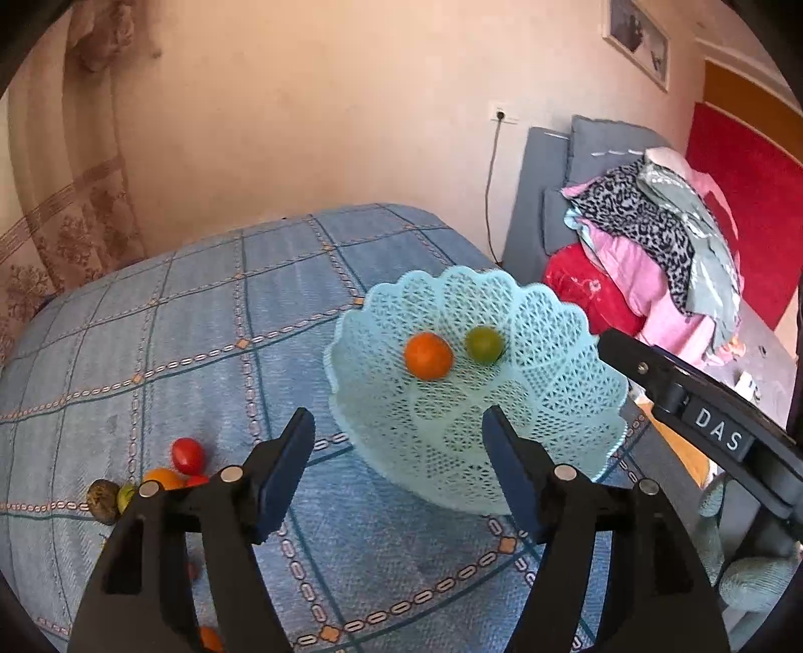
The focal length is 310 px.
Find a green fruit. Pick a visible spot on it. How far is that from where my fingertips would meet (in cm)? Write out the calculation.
Where the fingertips would meet: pixel (397, 412), depth: about 13.1 cm
Green fruit: pixel (485, 344), depth: about 24.9 cm
Ahead = object depth - fingertip depth = 24.9 - 13.1 = 11.8 cm
Right of the fingertips: about 7.2 cm
Down from the fingertips: about -2.4 cm
Straight-line distance = sqrt(ahead^2 + right^2 + down^2) = sqrt(11.8^2 + 7.2^2 + (-2.4)^2) = 14.0 cm
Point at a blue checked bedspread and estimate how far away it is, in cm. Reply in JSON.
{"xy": [201, 312], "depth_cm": 30.0}
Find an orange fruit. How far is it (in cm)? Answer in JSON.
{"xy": [428, 355], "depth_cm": 22.9}
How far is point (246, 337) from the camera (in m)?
0.279
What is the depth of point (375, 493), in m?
0.186
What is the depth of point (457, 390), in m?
0.240
